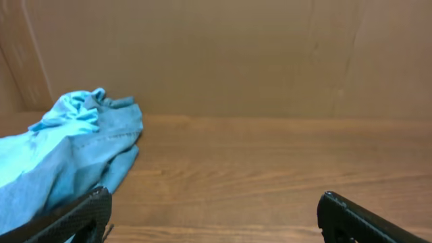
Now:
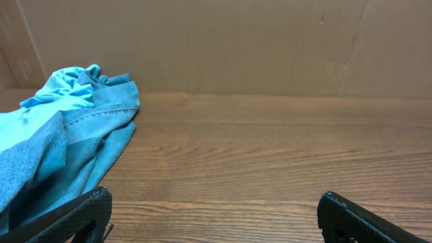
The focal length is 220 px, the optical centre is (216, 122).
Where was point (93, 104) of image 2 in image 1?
[98, 127]
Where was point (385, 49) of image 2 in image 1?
[376, 74]
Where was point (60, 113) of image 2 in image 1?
[67, 138]
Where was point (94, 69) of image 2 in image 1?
[100, 92]
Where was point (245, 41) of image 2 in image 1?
[243, 67]
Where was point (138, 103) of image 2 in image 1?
[141, 126]
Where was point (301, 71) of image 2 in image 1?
[297, 94]
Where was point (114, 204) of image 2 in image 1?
[118, 230]
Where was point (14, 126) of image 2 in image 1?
[22, 149]
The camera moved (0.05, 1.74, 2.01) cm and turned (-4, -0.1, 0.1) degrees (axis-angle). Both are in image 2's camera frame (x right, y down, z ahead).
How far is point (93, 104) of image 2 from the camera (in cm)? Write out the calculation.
Same point in image 1: (98, 127)
Lens distortion: small
With the camera's turn undone = (98, 127) rotated by (4, 0.1, -0.1) degrees = (98, 112)
Disparity in y = 112 - 104 = 8 px, too small to triangulate
Estimated depth ≈ 46.8 cm
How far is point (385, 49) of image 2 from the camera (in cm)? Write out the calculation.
Same point in image 1: (376, 74)
Lens distortion: small
With the camera's turn undone = (376, 74) rotated by (4, 0.1, -0.1) degrees = (379, 57)
Disparity in y = 57 - 49 = 8 px, too small to triangulate
Estimated depth ≈ 58.0 cm
